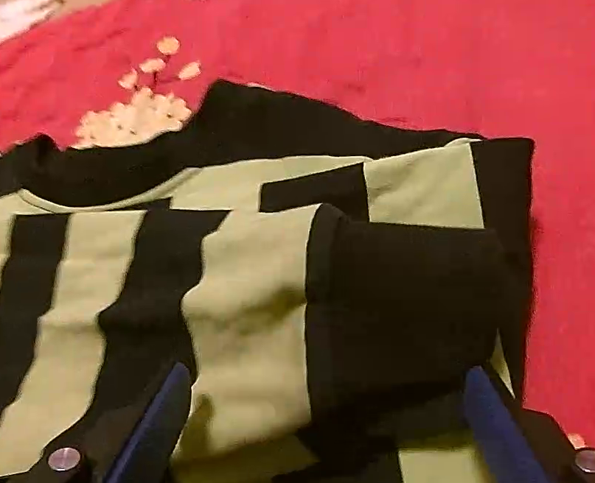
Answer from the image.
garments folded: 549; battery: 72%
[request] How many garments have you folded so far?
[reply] 549 garments
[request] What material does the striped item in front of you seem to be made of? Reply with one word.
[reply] Fabric
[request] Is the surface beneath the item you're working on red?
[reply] Yes, it's red.
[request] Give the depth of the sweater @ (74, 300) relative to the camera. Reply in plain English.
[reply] Estimated at 6.7in.
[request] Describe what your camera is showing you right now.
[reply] A black and pale green striped garment lies folded on a red cloth with a pale floral design, with my two gripper fingers at the bottom of the view.
